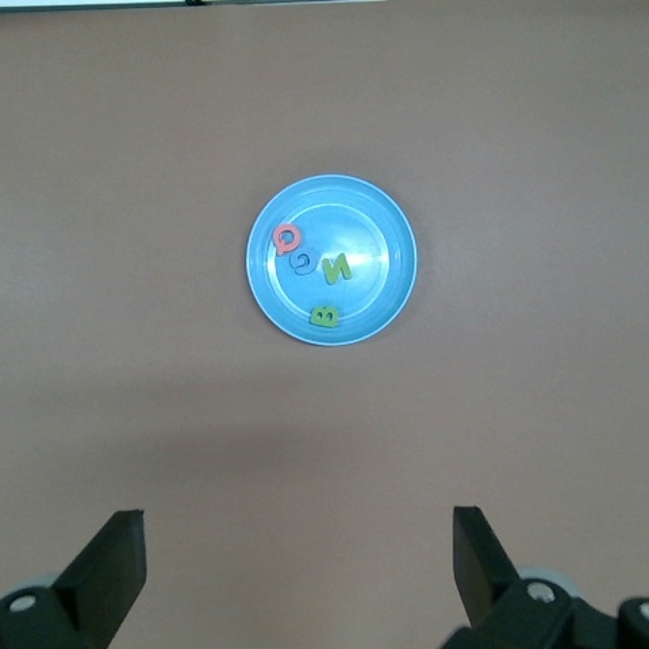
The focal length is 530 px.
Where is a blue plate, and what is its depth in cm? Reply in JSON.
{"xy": [331, 250], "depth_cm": 62.5}
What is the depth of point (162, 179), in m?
0.629
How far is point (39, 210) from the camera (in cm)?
63.0
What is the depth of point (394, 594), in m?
0.642
